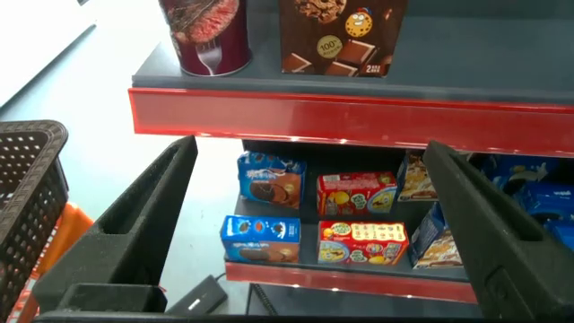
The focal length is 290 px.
**How much distance separates the camera from pixel (x=265, y=152)? Roughly is fine.**
From where the picture was taken, pixel (x=265, y=152) is about 24 inches away.

**nearer the camera? pixel (x=111, y=248) or pixel (x=270, y=194)**
Pixel (x=111, y=248) and pixel (x=270, y=194) differ in depth, and the closer of them is pixel (x=111, y=248).

**What's the camera's distance to pixel (x=282, y=159)? Roughly is fine.**
Pixel (x=282, y=159) sits 23 inches from the camera.

**Depth reading at pixel (x=399, y=105)? Roughly is fine.**
Pixel (x=399, y=105) appears at a camera distance of 9 inches.

**Tell me the distance from the viewpoint to pixel (x=483, y=52). Roughly is fine.**
Relative to the camera, pixel (x=483, y=52) sits at a depth of 10 inches.

**Work out how far pixel (x=292, y=110) is from the camera's viewpoint. Roughly is fine.**
The depth of pixel (x=292, y=110) is 9 inches.

